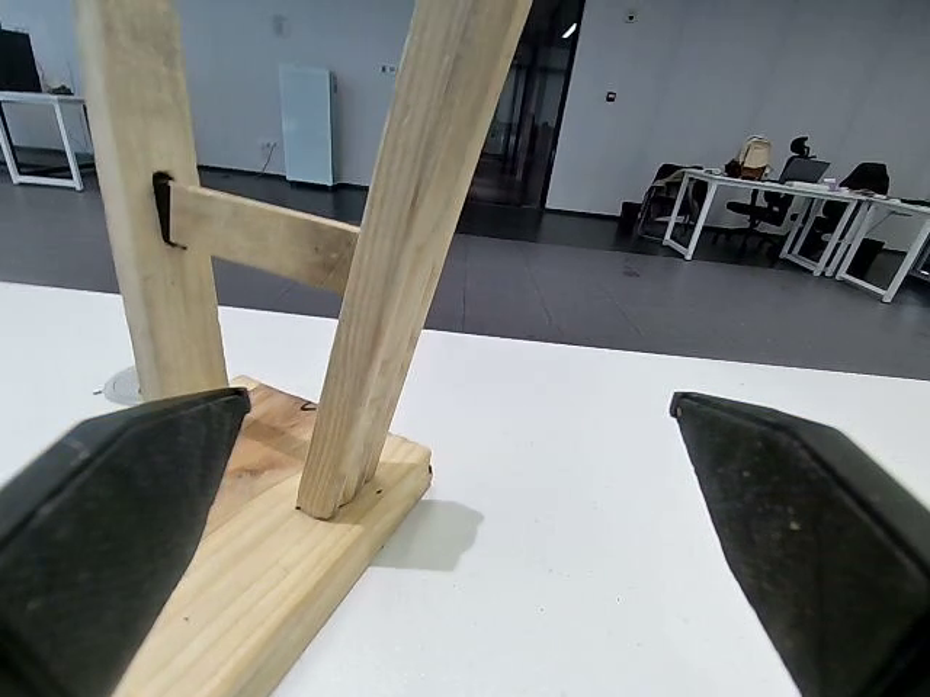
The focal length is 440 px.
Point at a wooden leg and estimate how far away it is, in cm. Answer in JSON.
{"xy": [459, 50], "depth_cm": 12.3}
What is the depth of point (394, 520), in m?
0.213
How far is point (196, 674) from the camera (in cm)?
13.4
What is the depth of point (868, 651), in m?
0.050
